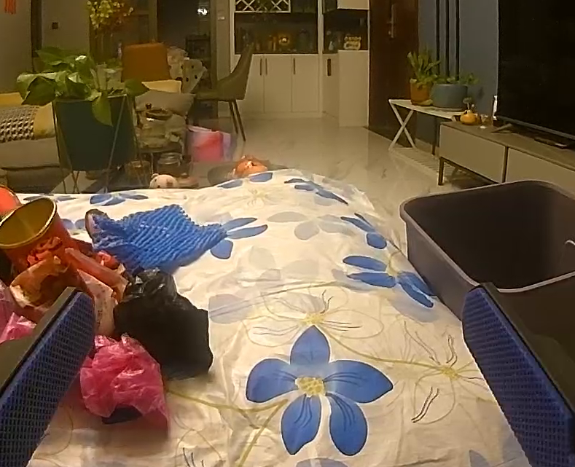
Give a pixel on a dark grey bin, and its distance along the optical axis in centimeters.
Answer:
[527, 249], 53.7 centimeters

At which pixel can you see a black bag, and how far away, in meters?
(165, 322), 0.306 meters

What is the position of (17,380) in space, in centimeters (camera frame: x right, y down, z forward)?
(-5.1, 3.0, 7.2)

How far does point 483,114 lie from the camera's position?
257.9 cm

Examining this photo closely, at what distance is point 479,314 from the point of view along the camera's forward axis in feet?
0.336

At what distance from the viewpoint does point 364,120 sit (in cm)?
466.3

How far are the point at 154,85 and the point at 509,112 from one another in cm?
204.6

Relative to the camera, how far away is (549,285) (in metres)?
0.321

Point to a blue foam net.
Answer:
[162,235]

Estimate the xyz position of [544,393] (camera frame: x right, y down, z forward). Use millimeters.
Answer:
(48, 32, 72)

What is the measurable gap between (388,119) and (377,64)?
2.127 ft

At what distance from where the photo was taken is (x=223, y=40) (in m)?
4.854

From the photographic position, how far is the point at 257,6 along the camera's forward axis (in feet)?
15.579

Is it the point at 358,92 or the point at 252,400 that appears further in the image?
the point at 358,92

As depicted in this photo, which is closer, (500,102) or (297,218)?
(297,218)

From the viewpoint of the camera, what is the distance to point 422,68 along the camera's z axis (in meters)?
2.943

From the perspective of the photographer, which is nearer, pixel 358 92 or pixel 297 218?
pixel 297 218

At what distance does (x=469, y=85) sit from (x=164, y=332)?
2.880m

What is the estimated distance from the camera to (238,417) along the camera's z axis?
0.277m

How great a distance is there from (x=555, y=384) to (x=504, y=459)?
0.795 feet
